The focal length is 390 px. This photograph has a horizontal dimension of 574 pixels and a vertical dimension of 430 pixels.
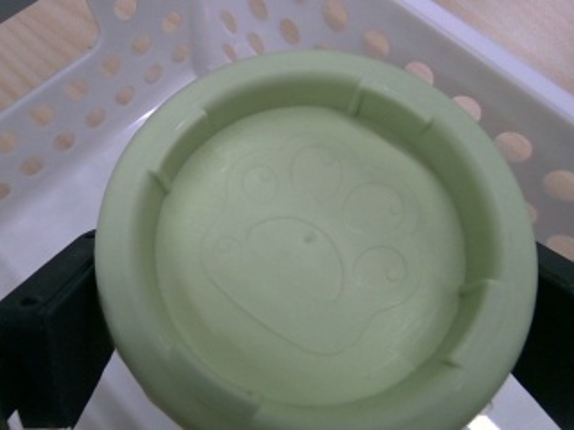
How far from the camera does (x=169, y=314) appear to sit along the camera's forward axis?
66mm

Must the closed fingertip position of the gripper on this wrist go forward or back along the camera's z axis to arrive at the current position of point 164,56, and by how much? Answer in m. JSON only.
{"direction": "forward", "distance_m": 0.033}

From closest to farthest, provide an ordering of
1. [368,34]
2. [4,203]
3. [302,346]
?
[302,346], [368,34], [4,203]

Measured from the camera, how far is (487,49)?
3.50 inches

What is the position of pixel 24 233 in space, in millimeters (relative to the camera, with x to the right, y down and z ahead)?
(-98, 7, 138)

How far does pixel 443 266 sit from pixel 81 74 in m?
0.123

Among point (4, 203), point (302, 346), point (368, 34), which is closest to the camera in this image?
point (302, 346)

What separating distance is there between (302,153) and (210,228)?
0.023m

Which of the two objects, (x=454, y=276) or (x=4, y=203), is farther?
(x=4, y=203)

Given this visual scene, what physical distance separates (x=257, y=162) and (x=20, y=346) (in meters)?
0.051

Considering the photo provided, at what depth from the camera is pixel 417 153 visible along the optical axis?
79 mm

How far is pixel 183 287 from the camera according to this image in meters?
0.068

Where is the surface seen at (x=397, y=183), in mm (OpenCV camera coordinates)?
(21, -6, 77)

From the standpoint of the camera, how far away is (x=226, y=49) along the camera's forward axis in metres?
0.153

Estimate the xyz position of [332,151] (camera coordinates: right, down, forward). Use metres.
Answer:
(0.009, -0.013, 0.078)

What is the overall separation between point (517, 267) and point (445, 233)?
0.013m

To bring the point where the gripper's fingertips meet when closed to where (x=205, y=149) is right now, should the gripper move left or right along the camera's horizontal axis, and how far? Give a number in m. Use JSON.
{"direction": "left", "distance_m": 0.018}

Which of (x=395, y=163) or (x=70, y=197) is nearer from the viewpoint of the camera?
(x=395, y=163)

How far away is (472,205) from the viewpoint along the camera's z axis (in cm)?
7.3

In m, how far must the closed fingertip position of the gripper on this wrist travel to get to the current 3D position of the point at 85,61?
0.088

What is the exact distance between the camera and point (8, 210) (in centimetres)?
13.6

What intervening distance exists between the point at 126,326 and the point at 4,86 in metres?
0.158

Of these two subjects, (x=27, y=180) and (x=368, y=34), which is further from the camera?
(x=27, y=180)

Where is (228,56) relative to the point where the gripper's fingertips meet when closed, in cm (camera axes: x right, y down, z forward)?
(-2.5, -7.0, 4.3)

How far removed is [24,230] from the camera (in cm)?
13.8

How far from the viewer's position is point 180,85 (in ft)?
0.528

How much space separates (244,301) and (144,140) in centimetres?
3.5
